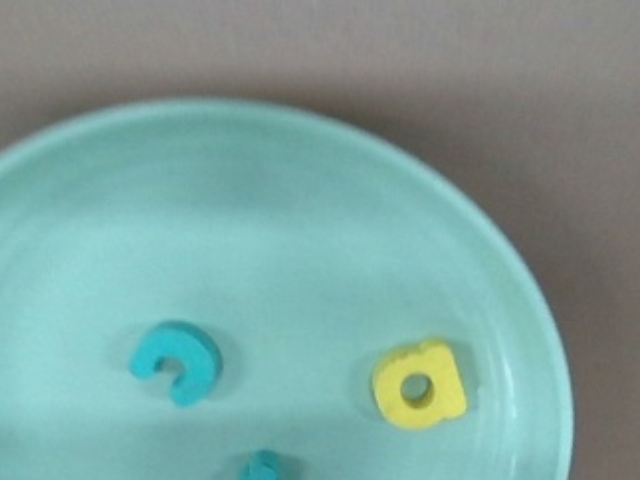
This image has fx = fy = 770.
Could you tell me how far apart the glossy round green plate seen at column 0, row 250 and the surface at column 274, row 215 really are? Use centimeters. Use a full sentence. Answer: The vector from the glossy round green plate seen at column 0, row 250 to the surface at column 274, row 215 has a length of 7.5 centimetres.
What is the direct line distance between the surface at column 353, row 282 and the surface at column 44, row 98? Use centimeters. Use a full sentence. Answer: As the crow flies, the surface at column 353, row 282 to the surface at column 44, row 98 is 9.7 centimetres.
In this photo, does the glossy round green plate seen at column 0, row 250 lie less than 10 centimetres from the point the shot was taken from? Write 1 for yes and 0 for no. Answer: 0
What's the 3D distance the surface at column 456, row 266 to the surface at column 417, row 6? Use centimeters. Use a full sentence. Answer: Measured point to point, the surface at column 456, row 266 and the surface at column 417, row 6 are 6.7 centimetres apart.
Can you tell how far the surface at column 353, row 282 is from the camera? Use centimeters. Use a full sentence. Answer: From the look of it, the surface at column 353, row 282 is 21.8 centimetres from the camera.
